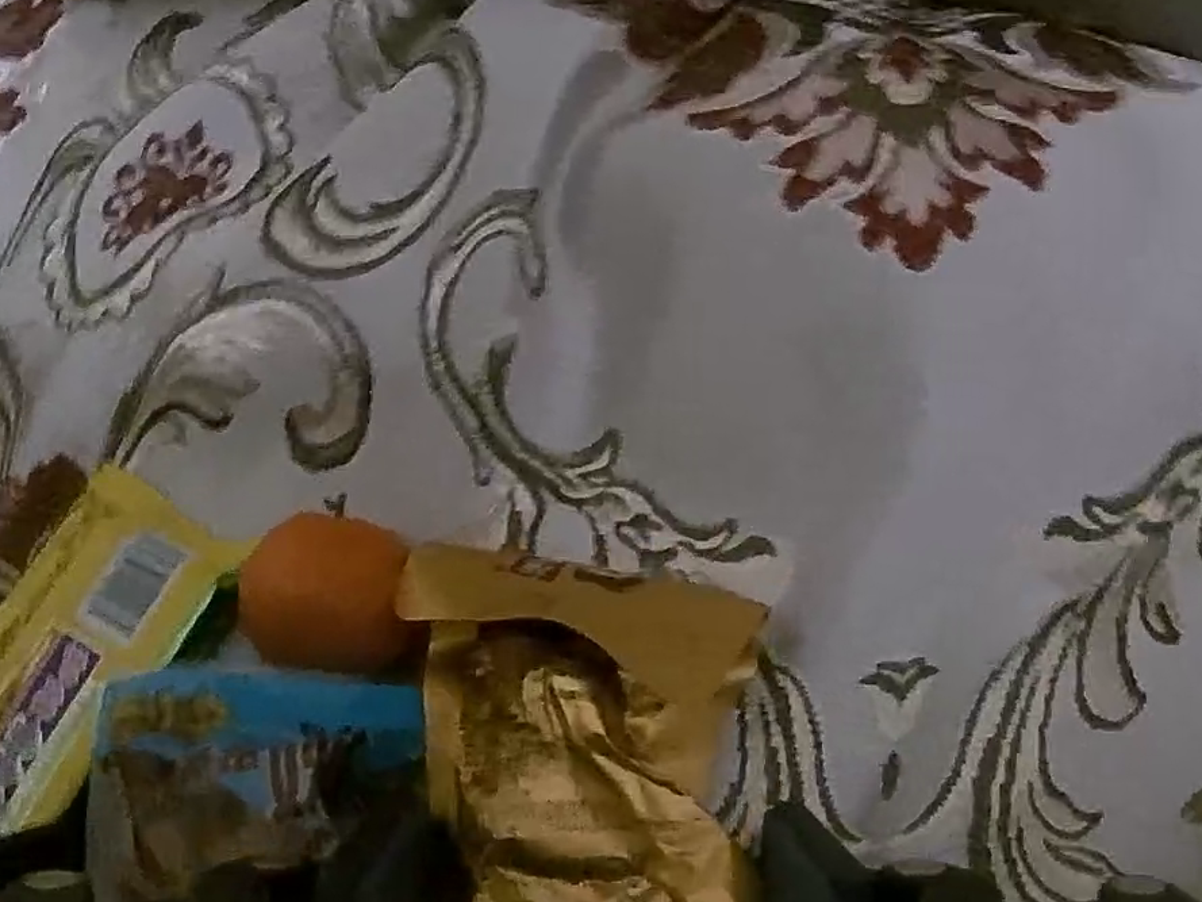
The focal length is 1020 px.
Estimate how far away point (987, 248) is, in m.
0.171
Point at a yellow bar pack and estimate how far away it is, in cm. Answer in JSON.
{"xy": [122, 580], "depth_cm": 19.6}
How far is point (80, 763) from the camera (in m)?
0.181
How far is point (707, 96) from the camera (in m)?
0.193
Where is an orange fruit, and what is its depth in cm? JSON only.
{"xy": [317, 580], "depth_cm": 18.1}
